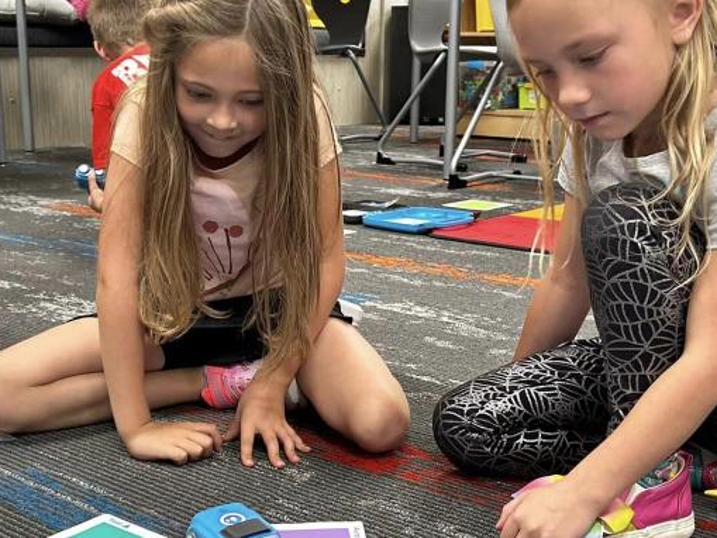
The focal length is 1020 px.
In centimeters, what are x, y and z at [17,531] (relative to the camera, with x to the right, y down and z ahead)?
(-33, 25, 97)

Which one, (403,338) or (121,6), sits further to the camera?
(121,6)

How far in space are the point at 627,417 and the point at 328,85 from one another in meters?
4.68

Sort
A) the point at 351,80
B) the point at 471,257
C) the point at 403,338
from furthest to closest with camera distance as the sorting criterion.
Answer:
1. the point at 351,80
2. the point at 471,257
3. the point at 403,338

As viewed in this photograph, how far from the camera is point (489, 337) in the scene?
5.51 ft

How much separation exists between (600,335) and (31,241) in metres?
1.68

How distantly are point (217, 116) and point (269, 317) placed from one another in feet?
0.93

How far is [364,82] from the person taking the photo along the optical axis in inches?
187

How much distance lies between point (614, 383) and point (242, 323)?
503mm

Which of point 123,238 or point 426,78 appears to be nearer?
point 123,238

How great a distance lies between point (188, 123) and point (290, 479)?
403 millimetres

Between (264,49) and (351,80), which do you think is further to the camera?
(351,80)

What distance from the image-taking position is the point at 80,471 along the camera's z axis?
3.68ft

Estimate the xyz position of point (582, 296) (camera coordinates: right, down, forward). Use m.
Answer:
(0.25, 0.03, 1.17)

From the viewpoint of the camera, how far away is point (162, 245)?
116cm

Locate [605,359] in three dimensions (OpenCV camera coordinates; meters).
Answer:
(0.24, 0.09, 1.01)

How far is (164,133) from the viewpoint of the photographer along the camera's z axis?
1.11 m

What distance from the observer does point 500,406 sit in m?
1.12

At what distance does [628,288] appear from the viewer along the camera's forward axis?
971 mm

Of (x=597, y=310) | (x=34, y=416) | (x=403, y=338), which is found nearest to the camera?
(x=597, y=310)

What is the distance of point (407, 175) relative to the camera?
12.0ft

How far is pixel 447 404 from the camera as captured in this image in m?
1.14

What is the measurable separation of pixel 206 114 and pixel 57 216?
1.75m
